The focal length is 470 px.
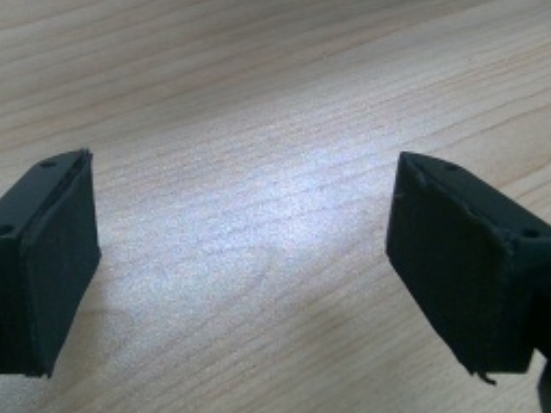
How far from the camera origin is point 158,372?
0.10 meters

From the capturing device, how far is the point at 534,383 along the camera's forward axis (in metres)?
0.12

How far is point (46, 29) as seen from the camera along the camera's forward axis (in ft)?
0.46

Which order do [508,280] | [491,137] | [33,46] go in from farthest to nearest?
[491,137] > [33,46] > [508,280]

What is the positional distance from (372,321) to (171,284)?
0.05 m

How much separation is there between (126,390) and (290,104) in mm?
95

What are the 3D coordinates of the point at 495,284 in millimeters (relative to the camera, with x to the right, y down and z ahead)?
(33, 12, 77)

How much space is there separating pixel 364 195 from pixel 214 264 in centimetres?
4.9

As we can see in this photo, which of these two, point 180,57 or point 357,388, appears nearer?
point 357,388

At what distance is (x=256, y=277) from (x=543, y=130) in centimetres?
11.6

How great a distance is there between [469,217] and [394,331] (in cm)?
5.2

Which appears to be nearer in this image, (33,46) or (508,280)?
(508,280)

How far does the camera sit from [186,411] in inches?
4.07

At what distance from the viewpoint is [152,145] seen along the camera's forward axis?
0.13 meters

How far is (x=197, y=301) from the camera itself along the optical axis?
0.376 feet

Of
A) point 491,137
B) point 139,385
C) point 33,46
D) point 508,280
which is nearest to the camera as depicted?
point 508,280

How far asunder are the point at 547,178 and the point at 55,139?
15.2 cm

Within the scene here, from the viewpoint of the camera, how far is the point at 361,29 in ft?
0.57

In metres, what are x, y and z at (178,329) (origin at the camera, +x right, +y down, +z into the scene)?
(-0.023, 0.029, 0.111)

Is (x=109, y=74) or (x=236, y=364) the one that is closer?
(x=236, y=364)

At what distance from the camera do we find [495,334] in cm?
7.9

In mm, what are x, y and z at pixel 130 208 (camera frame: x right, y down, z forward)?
(-39, 1, 121)

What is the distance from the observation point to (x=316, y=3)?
17.5cm
